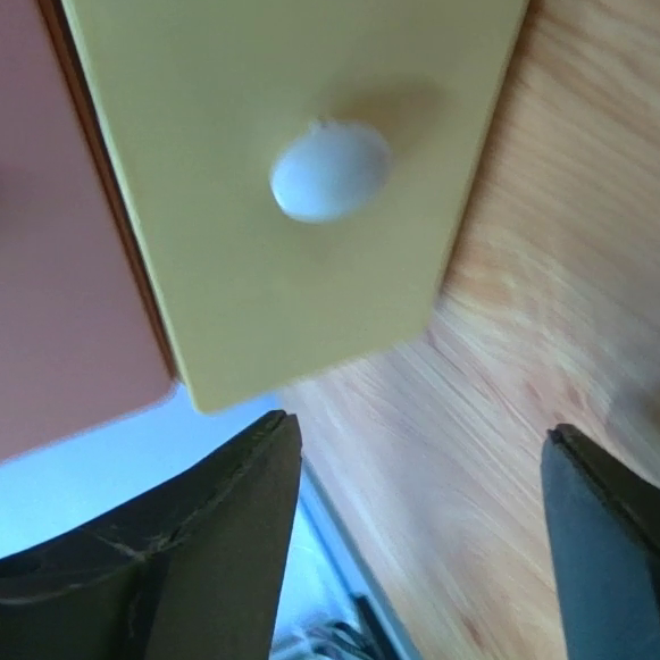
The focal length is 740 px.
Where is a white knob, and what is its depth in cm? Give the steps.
Pixel: (330, 169)
Edge pixels: (285, 214), (375, 129)
Span in the image = √((375 - 285)² + (214 - 129)²) = 124 px
Real span ≈ 2.2 cm
Distance from the camera = focal length × real span / span in the image = 740 × 2.2 / 124 = 13.1 cm
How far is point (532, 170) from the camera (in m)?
0.15
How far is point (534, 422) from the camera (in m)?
0.18
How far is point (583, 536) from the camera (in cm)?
10.6
